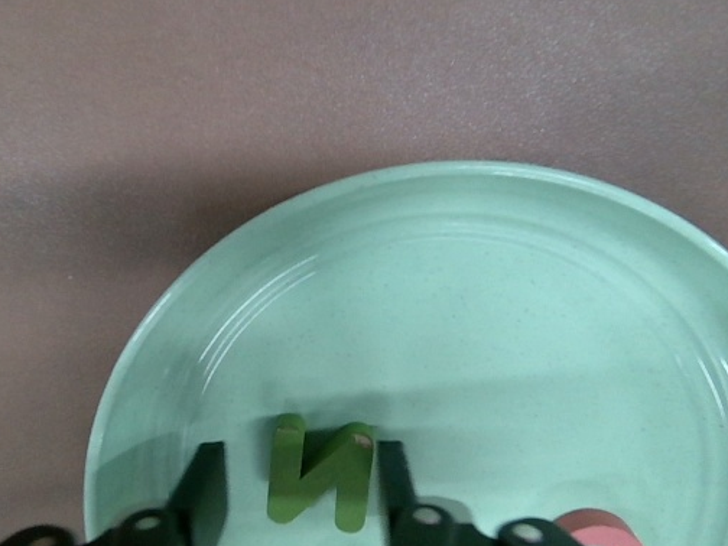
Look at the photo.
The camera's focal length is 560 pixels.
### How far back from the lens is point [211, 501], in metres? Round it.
0.14 metres.

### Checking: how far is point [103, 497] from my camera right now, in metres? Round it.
0.15 metres.

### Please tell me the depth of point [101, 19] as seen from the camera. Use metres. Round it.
0.15 metres.

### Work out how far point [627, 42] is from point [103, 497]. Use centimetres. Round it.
19 centimetres.

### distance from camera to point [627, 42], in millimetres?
149 millimetres.

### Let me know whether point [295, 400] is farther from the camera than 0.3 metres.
No.

